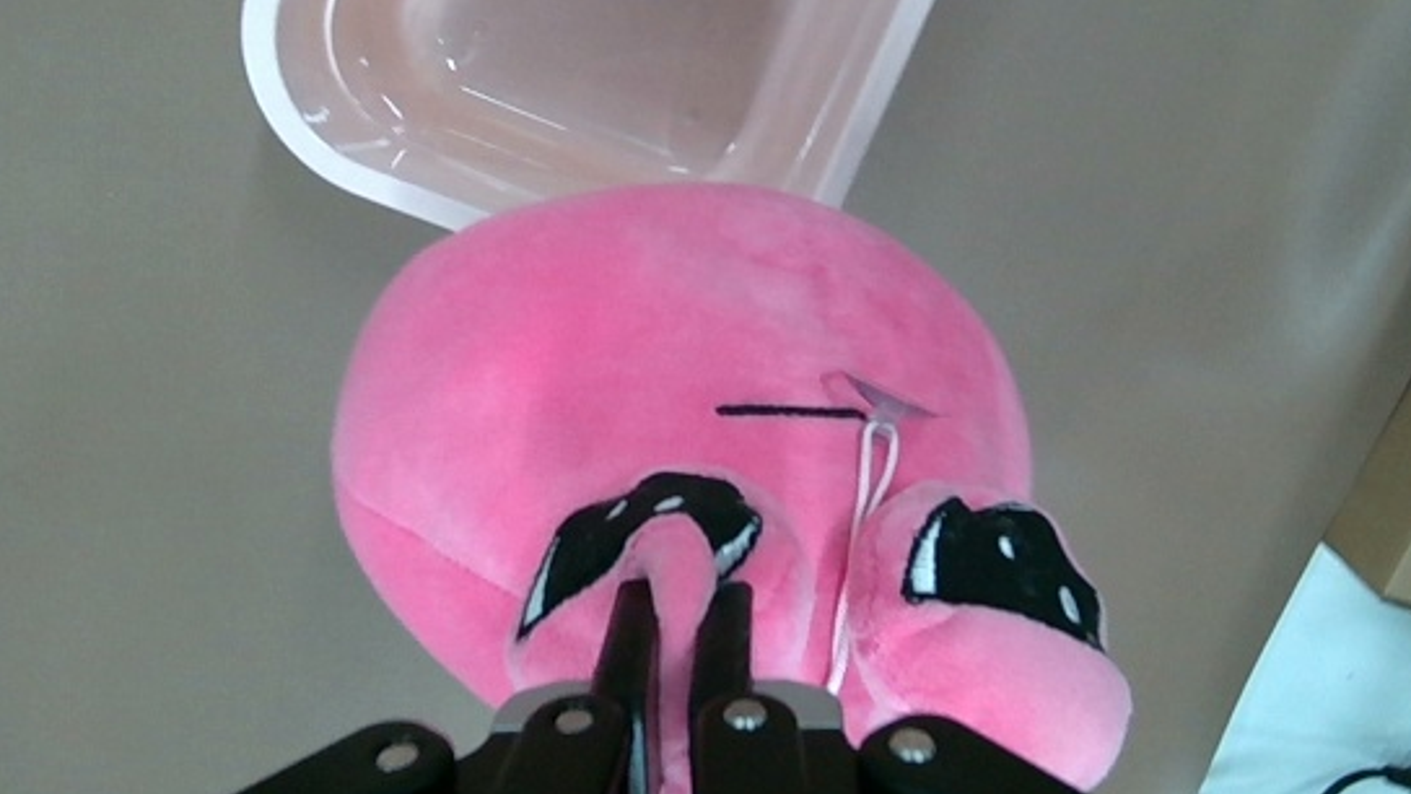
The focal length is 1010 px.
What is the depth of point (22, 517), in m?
0.556
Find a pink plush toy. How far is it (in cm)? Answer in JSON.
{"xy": [678, 385], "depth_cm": 22.0}
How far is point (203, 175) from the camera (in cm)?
51.3
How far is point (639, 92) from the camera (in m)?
0.511
